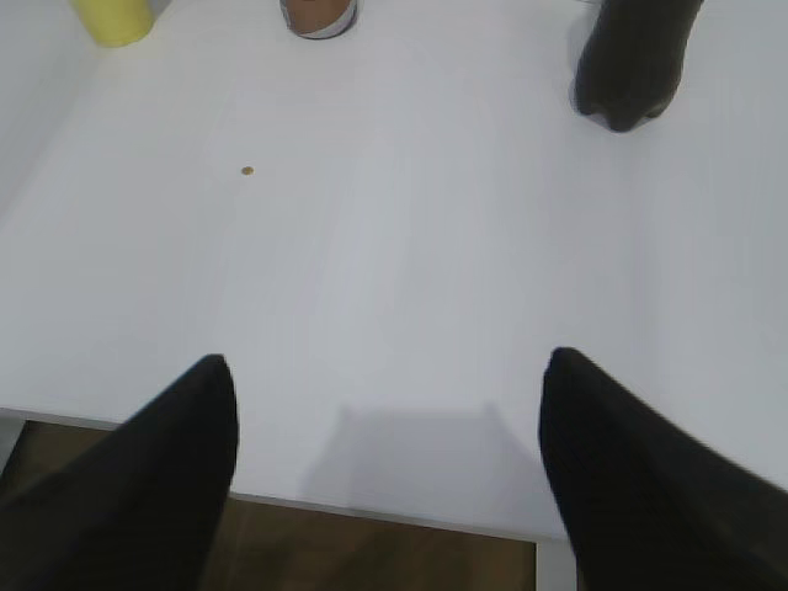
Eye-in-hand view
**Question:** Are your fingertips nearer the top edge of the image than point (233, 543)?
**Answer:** Yes

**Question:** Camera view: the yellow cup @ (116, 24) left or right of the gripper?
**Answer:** Left

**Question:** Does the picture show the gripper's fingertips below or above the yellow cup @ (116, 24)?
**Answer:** Below

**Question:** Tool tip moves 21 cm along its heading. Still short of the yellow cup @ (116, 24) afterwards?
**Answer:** Yes

